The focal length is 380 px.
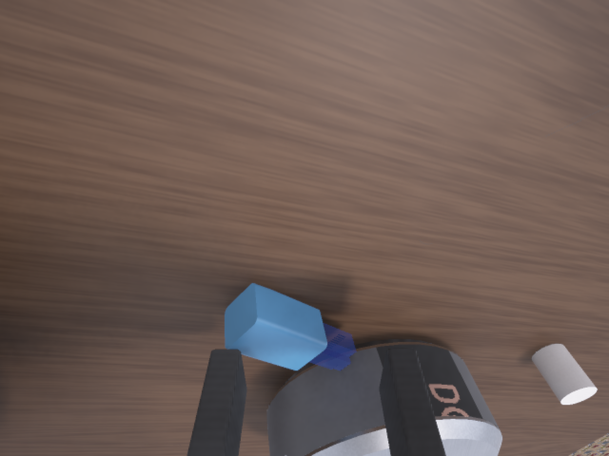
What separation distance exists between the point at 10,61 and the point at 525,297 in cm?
15.6

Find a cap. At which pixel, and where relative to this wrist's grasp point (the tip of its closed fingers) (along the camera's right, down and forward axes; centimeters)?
[563, 374], offset (10.2, 2.2, 5.3)

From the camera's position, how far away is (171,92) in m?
0.071

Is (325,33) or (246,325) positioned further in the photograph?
(246,325)

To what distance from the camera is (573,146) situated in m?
0.095

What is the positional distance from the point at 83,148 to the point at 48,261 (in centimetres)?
3.4

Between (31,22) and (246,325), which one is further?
(246,325)

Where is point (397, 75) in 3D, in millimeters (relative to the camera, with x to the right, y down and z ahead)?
(18, -30, 76)

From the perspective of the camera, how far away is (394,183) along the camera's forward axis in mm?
93

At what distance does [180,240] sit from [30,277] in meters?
0.038

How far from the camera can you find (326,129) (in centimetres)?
8.1

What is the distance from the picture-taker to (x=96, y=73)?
67 millimetres

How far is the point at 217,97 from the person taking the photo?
0.073 meters

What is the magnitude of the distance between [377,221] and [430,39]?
4.5 cm

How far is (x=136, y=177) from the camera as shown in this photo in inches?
3.20

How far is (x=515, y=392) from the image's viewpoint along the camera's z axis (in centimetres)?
19.1

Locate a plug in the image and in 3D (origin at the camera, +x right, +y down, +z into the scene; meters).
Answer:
(284, 332), at (-0.005, 0.028, 0.102)

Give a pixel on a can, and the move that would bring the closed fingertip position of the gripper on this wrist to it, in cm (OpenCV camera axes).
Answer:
[354,408], offset (1.3, 1.9, 1.8)

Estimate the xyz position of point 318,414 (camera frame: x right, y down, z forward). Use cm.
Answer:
(0.4, 6.0, 12.3)
